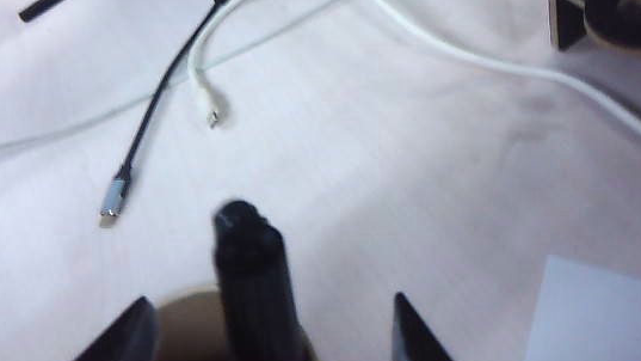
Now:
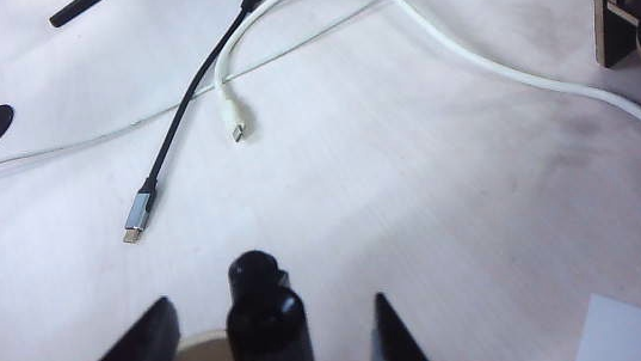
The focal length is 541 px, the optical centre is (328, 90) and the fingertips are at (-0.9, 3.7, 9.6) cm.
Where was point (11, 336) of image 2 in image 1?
out of view
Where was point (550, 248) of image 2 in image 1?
[510, 215]
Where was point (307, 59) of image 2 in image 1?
[280, 48]
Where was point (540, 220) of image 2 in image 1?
[500, 191]
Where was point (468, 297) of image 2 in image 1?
[435, 263]
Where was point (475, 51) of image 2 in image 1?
[440, 38]
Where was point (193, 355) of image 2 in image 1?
[176, 309]
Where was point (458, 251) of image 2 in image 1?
[426, 222]
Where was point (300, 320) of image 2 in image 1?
[279, 250]
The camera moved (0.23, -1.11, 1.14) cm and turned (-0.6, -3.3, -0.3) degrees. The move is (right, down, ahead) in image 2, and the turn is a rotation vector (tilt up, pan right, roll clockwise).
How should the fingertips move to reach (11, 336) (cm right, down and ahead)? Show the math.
Same point in image 1: out of view, so can't triangulate
Depth: about 29.0 cm
Right of the camera = (x - centre x) * depth / focal length = (11 - 328) * 29.0 / 541 = -17.0 cm
Down from the camera = (y - centre y) * depth / focal length = (336 - 90) * 29.0 / 541 = 13.2 cm
From the fingertips = (right, down, depth) - fingertips = (-17.0, 13.2, 29.0) - (-0.9, 3.7, 9.6) = (-16.1, 9.5, 19.4) cm
If I closed now, would that point be between the fingertips? no
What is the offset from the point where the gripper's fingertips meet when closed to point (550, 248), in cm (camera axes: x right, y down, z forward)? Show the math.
Same point in image 1: (510, 215)
Lens distortion: small
Without the rotation = (510, 215) rotated by (0.6, 3.3, 0.3) degrees = (544, 213)
Disparity in y = 213 - 248 = -35 px
Pixels from centre = 213 - 90 = 123 px
Depth = (focal length * move down - pixels from centre * move ahead) / disparity = (541 * (-1.11) - 123 * 1.14) / (-35) = (-600.51 - 140.22) / (-35) = -740.73 / (-35) = 21.2 cm
Right of the camera = (x - centre x) * depth / focal length = (550 - 328) * 21.2 / 541 = 8.7 cm
Down from the camera = (y - centre y) * depth / focal length = (248 - 90) * 21.2 / 541 = 6.2 cm
From the fingertips = (right, down, depth) - fingertips = (8.7, 6.2, 21.2) - (-0.9, 3.7, 9.6) = (9.6, 2.5, 11.6) cm
If I closed now, would that point be between the fingertips? no
